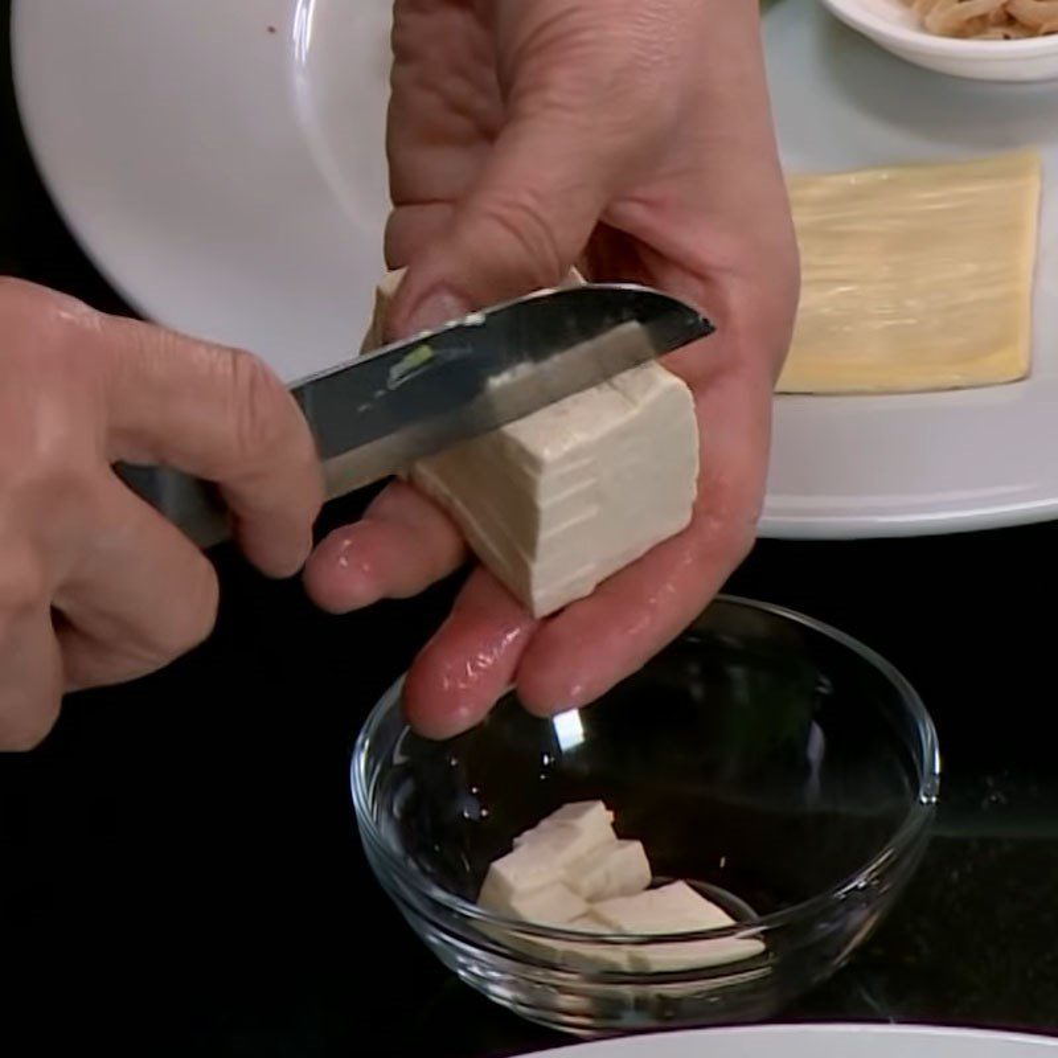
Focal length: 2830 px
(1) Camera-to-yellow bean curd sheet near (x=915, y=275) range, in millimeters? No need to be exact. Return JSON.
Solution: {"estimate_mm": 862}
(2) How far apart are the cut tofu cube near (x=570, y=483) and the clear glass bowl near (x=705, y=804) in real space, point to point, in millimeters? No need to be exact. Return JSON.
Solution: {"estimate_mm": 98}
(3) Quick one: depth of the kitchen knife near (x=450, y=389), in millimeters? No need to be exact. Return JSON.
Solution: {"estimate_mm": 655}
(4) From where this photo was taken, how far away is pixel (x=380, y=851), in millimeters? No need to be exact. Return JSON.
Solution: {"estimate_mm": 667}
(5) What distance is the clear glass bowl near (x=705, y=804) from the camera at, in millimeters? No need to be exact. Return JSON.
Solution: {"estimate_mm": 721}
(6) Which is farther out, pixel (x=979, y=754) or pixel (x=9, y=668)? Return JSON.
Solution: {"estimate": "pixel (x=979, y=754)"}
